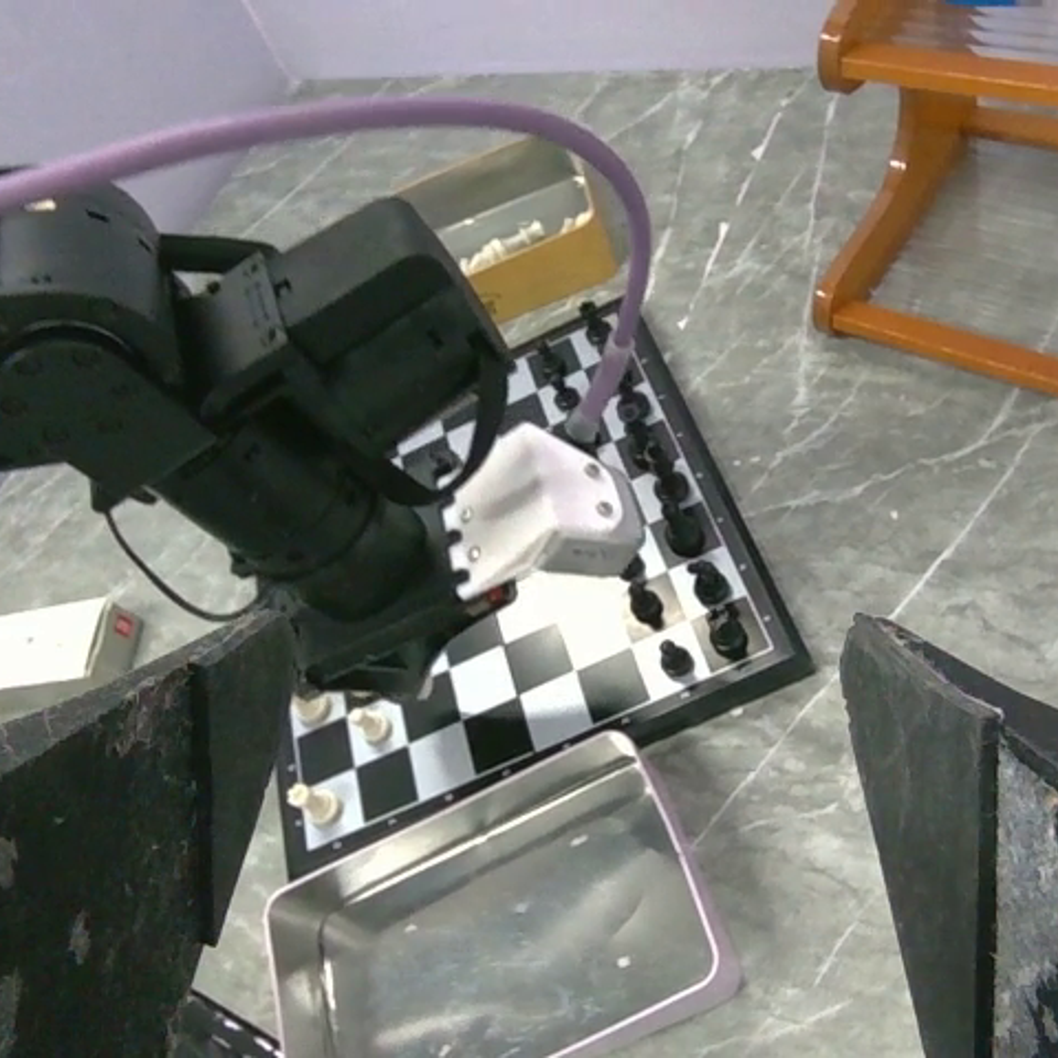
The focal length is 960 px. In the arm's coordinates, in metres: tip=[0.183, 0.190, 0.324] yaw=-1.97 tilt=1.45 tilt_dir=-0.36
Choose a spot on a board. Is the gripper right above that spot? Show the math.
Board: pixel (547, 673)
Going straight down, the gripper lands at: (822, 959)
Gap right in the picture ~ -0.121 m
Gap up in the picture ~ 0.139 m
Picture right, in the arm's axes = (cos(yaw), sin(yaw)) = (cos(-1.97), sin(-1.97)) = (-0.389, -0.921)
Picture up, in the arm's axes = (-sin(yaw), cos(yaw)) = (0.921, -0.389)
Move = gap right * picture right + gap up * picture up = -0.121 * (-0.389, -0.921) + 0.139 * (0.921, -0.389) = (0.175, 0.057) m
Goal = tip + move = (0.183, 0.190) + (0.175, 0.057) = (0.358, 0.247) m
Length of the move = sqrt(0.175**2 + 0.057**2) = 0.184 m
Lined up (within 0.02 m)? 0.184 >= 0.02, so no
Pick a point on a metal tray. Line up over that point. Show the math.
Metal tray: pixel (510, 935)
Going straight down, the gripper lands at: (822, 959)
Gap right in the picture ~ -0.141 m
Gap up in the picture ~ 0.016 m
Picture right, in the arm's axes = (cos(yaw), sin(yaw)) = (cos(-1.97), sin(-1.97)) = (-0.389, -0.921)
Picture up, in the arm's axes = (-sin(yaw), cos(yaw)) = (0.921, -0.389)
Move = gap right * picture right + gap up * picture up = -0.141 * (-0.389, -0.921) + 0.016 * (0.921, -0.389) = (0.070, 0.124) m
Goal = tip + move = (0.183, 0.190) + (0.070, 0.124) = (0.253, 0.314) m
Length of the move = sqrt(0.070**2 + 0.124**2) = 0.142 m
Already lined up (within 0.02 m)? 0.142 >= 0.02, so no
